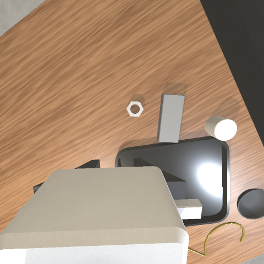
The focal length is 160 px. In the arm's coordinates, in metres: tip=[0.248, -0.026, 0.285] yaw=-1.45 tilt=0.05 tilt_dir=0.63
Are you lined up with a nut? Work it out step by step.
Nut: pixel (138, 112)
Where the gripper would land: (126, 116)
Offset right in the picture ≈ 0.033 m
Offset up in the picture ≈ 0.012 m
Picture right, in the arm's axes = (cos(yaw), sin(yaw)) = (cos(-1.45), sin(-1.45)) = (0.121, -0.993)
Picture up, in the arm's axes = (-sin(yaw), cos(yaw)) = (0.993, 0.121)
Move = offset right · picture right + offset up · picture up = 0.033 · (0.121, -0.993) + 0.012 · (0.993, 0.121) = (0.016, -0.031) m
Goal = tip + move = (0.248, -0.026) + (0.016, -0.031) = (0.264, -0.057) m
Length of the move = √(0.016² + (-0.031)²) = 0.035 m
Lined up (within 0.02 m)? 0.035 ≥ 0.02, so no
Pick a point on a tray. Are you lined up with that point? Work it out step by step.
Tray: pixel (192, 168)
Where the gripper would land: (126, 116)
Offset right in the picture ≈ 0.191 m
Offset up in the picture ≈ -0.160 m
Picture right, in the arm's axes = (cos(yaw), sin(yaw)) = (cos(-1.45), sin(-1.45)) = (0.121, -0.993)
Picture up, in the arm's axes = (-sin(yaw), cos(yaw)) = (0.993, 0.121)
Move = offset right · picture right + offset up · picture up = 0.191 · (0.121, -0.993) + (-0.160) · (0.993, 0.121) = (-0.136, -0.209) m
Goal = tip + move = (0.248, -0.026) + (-0.136, -0.209) = (0.112, -0.235) m
Length of the move = √((-0.136)² + (-0.209)²) = 0.249 m
Lined up (within 0.02 m)? 0.249 ≥ 0.02, so no
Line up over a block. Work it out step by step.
Block: pixel (170, 117)
Where the gripper would land: (126, 116)
Offset right in the picture ≈ 0.112 m
Offset up in the picture ≈ -0.004 m
Picture right, in the arm's axes = (cos(yaw), sin(yaw)) = (cos(-1.45), sin(-1.45)) = (0.121, -0.993)
Picture up, in the arm's axes = (-sin(yaw), cos(yaw)) = (0.993, 0.121)
Move = offset right · picture right + offset up · picture up = 0.112 · (0.121, -0.993) + (-0.004) · (0.993, 0.121) = (0.010, -0.112) m
Goal = tip + move = (0.248, -0.026) + (0.010, -0.112) = (0.258, -0.138) m
Length of the move = √(0.010² + (-0.112)²) = 0.112 m
Already lined up (within 0.02 m)? 0.112 ≥ 0.02, so no
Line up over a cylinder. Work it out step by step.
Cylinder: pixel (220, 127)
Where the gripper would land: (126, 116)
Offset right in the picture ≈ 0.230 m
Offset up in the picture ≈ -0.028 m
Picture right, in the arm's axes = (cos(yaw), sin(yaw)) = (cos(-1.45), sin(-1.45)) = (0.121, -0.993)
Picture up, in the arm's axes = (-sin(yaw), cos(yaw)) = (0.993, 0.121)
Move = offset right · picture right + offset up · picture up = 0.230 · (0.121, -0.993) + (-0.028) · (0.993, 0.121) = (0.000, -0.232) m
Goal = tip + move = (0.248, -0.026) + (0.000, -0.232) = (0.248, -0.258) m
Length of the move = √(0.000² + (-0.232)²) = 0.232 m
Already lined up (within 0.02 m)? 0.232 ≥ 0.02, so no
